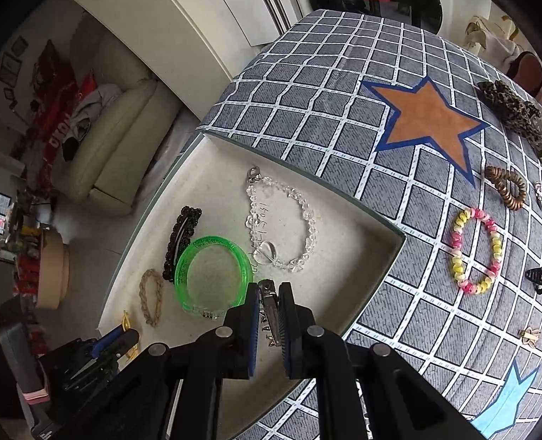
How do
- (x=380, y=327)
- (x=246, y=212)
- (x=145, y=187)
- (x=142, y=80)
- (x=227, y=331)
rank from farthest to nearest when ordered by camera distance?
(x=145, y=187) → (x=142, y=80) → (x=246, y=212) → (x=380, y=327) → (x=227, y=331)

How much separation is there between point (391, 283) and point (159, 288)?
0.221m

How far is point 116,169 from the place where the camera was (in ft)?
2.388

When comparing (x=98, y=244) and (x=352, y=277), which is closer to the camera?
(x=352, y=277)

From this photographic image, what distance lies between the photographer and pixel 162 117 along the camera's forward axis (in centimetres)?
91.8

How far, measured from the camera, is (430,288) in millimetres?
129

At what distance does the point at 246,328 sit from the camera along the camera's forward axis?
76mm

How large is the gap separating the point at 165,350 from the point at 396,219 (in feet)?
0.569

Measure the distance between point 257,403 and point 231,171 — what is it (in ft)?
0.737

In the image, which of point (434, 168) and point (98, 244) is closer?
point (434, 168)

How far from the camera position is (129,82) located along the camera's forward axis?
69.2 cm

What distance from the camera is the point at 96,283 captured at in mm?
1084

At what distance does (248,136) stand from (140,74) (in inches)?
36.99

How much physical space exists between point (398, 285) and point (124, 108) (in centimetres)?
100.0

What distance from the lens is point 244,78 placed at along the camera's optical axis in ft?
0.838

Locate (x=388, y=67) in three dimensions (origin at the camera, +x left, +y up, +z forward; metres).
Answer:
(-0.150, 0.199, 0.198)

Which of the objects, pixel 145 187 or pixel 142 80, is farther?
pixel 145 187

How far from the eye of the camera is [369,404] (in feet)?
0.148

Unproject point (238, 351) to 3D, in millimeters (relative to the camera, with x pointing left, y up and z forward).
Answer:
(11, -46, 66)

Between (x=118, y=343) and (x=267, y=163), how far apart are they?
22.8 cm

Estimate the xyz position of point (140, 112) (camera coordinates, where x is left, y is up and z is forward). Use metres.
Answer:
(0.565, 0.485, 0.744)

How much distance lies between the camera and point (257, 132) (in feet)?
0.742

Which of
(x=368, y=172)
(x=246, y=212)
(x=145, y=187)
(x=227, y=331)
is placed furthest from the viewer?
(x=145, y=187)
